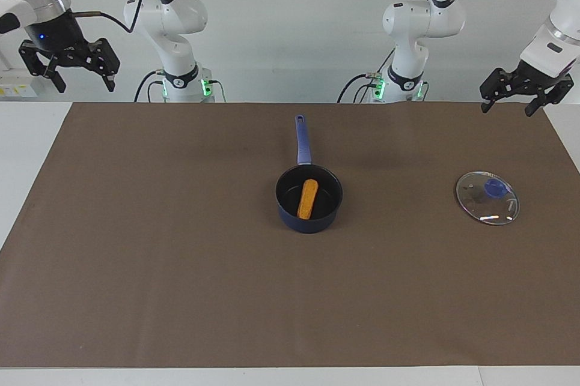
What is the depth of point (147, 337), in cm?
80.6
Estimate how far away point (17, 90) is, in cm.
190.3
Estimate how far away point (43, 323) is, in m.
0.821
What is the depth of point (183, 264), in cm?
90.5
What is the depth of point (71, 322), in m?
0.822
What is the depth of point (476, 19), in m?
1.711
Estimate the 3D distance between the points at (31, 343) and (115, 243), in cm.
26.1
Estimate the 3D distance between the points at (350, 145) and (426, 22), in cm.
43.5
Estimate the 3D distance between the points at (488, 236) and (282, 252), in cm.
53.8
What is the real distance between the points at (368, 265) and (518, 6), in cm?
148.6
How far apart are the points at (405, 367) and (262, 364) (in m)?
0.301
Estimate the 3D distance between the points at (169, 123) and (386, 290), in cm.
81.1
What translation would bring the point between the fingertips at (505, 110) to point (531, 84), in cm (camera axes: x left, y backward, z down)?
0.1, 8.4, -3.4
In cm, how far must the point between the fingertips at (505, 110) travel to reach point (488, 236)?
36.1
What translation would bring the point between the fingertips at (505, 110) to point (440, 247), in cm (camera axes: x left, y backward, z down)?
6.1, -17.3, 32.1
